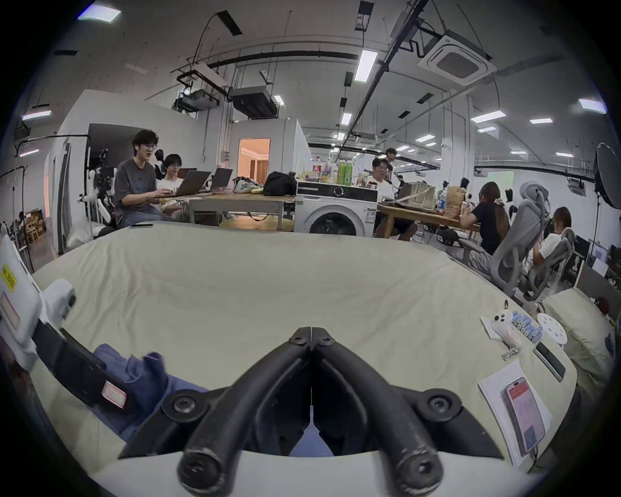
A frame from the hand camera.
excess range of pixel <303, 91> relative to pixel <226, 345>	544 cm
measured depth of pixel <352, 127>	650 cm
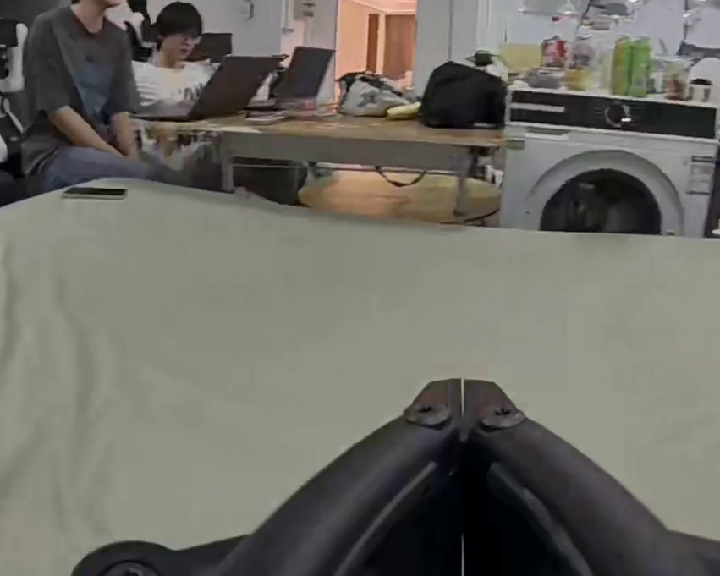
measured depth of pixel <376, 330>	58 cm
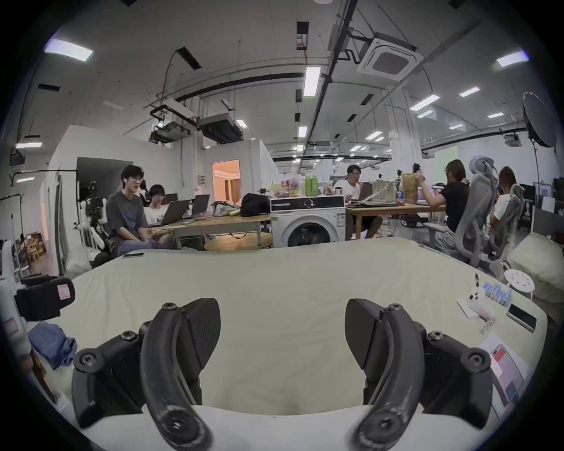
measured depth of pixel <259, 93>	522 cm
